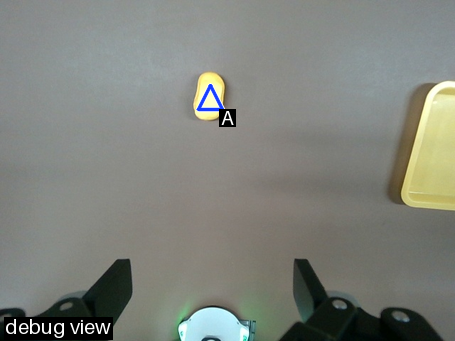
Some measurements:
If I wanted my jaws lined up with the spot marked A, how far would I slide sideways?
left: 1.1in
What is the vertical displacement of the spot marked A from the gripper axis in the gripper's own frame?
up: 6.9in
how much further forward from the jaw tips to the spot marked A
approx. 15.2in
